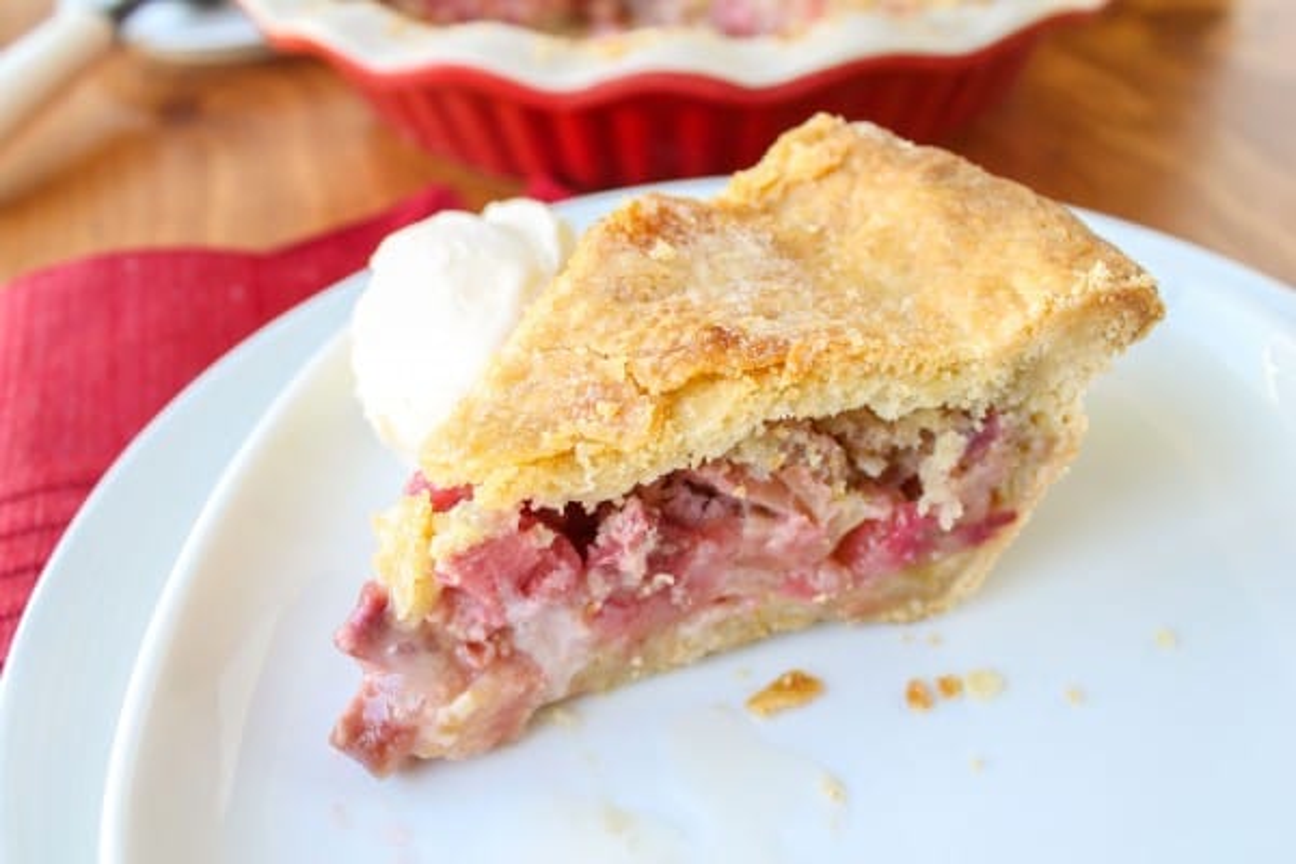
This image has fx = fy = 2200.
> how far away is the golden pie crust @ [791, 316] from the pie slice filling @ [664, 571]
Round it.
around 0.04 meters
> Please tell me the depth of the scoop of ice cream @ [446, 309] as seen from the camera. Round it.
around 0.32 meters
> Give me the depth of the golden pie crust @ [791, 316]. Round it.
around 0.30 meters
> Range to the pie crumb @ [785, 694]? Round it.
around 0.31 meters
